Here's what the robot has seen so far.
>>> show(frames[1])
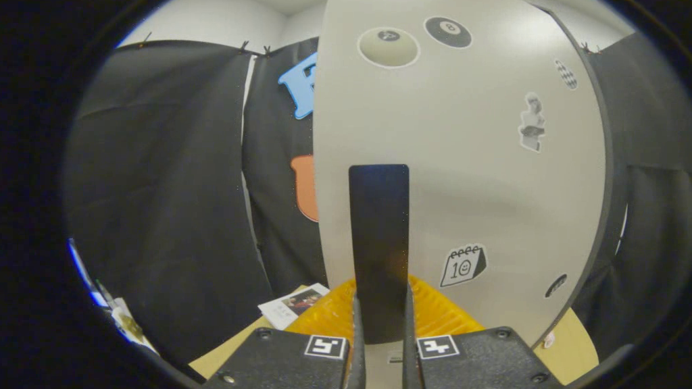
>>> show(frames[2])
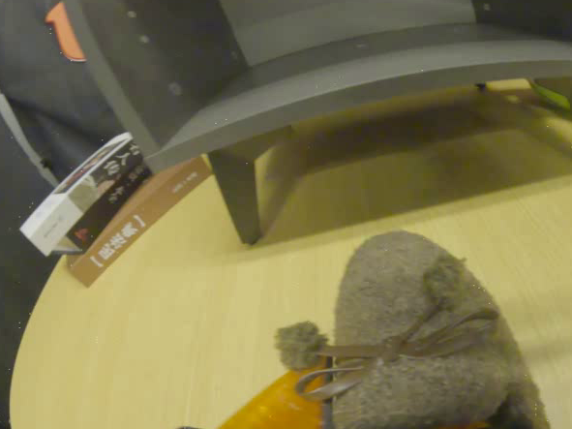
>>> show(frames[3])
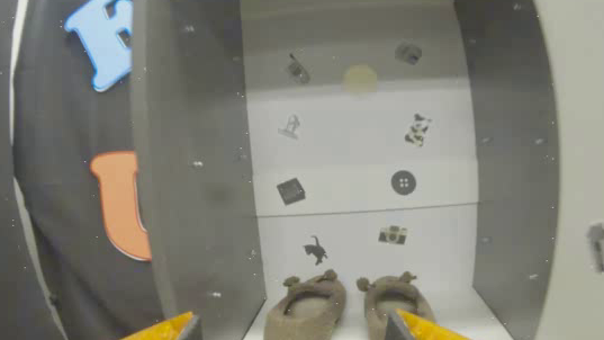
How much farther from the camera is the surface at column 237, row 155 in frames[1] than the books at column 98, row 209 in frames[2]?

618 millimetres

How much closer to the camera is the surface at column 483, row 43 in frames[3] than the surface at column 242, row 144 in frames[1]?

607 millimetres

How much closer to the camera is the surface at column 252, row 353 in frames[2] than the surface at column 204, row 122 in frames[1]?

641 millimetres

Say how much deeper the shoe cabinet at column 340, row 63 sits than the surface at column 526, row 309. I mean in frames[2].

about 103 millimetres

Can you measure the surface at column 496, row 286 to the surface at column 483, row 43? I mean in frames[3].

about 375 millimetres

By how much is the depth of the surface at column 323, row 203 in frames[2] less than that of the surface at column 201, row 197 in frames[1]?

553 millimetres

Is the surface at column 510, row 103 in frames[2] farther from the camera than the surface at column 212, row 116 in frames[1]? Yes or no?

no

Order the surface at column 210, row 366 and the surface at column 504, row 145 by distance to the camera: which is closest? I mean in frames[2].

the surface at column 210, row 366

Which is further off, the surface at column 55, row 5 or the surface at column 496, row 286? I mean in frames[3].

the surface at column 55, row 5

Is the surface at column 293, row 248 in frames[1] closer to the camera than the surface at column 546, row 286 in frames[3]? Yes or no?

no

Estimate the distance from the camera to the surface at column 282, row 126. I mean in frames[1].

about 958 millimetres

